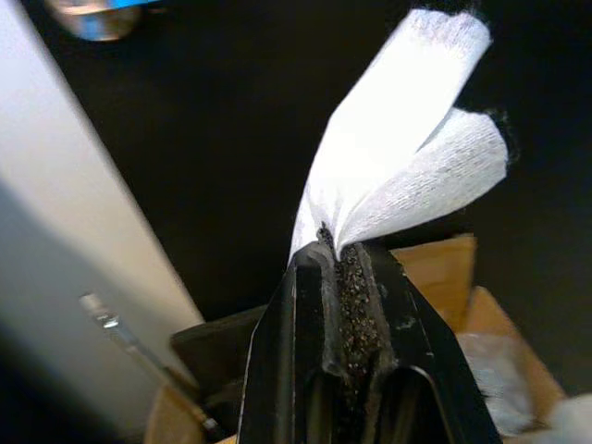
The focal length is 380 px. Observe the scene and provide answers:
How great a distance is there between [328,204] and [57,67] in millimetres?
378

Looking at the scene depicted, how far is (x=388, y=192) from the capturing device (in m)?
0.085

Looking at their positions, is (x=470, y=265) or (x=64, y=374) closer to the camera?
(x=470, y=265)

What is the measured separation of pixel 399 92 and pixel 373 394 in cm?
7.1

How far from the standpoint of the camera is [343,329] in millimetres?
68

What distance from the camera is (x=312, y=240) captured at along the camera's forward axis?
92 mm

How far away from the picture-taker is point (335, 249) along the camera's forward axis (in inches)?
3.43

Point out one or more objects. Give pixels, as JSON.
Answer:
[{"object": "folded white cloth", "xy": [398, 139]}]

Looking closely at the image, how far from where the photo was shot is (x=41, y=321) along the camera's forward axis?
2.680ft

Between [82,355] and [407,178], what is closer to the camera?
[407,178]

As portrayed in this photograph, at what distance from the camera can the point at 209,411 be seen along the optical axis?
1.927 feet

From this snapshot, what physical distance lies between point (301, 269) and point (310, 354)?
0.020 metres

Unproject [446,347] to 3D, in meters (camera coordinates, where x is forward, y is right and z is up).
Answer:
(0.065, 0.026, -0.022)

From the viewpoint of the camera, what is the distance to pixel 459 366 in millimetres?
62

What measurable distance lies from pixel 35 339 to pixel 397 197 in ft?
3.258

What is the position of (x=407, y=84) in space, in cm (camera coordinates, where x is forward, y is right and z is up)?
(9.5, 2.8, 3.4)

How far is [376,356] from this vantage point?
0.061 meters
